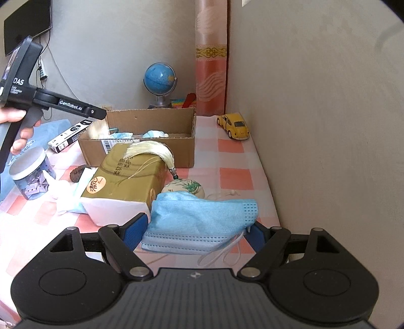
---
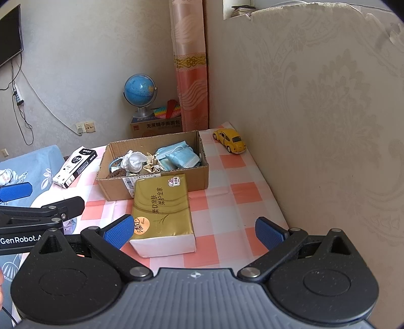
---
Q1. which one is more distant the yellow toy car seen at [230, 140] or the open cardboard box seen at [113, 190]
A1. the yellow toy car

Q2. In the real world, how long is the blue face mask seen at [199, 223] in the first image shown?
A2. 60 mm

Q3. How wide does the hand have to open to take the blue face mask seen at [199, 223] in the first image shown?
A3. 36 mm

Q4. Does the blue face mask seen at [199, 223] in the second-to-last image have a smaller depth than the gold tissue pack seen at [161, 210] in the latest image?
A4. yes

